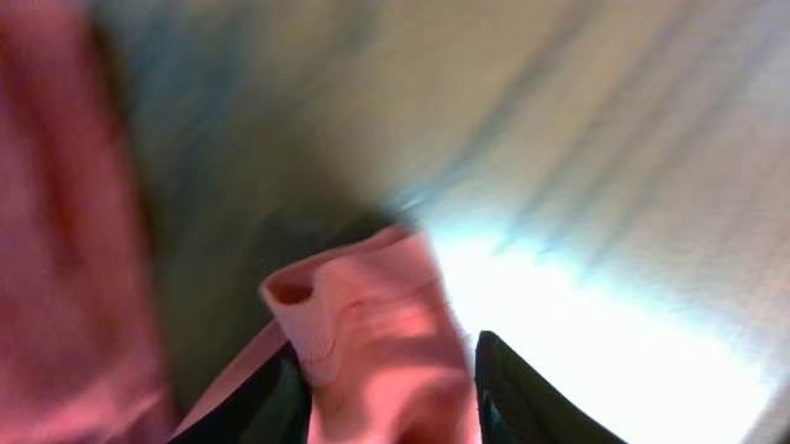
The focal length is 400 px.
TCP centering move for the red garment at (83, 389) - 3 in left, then 0 in down.
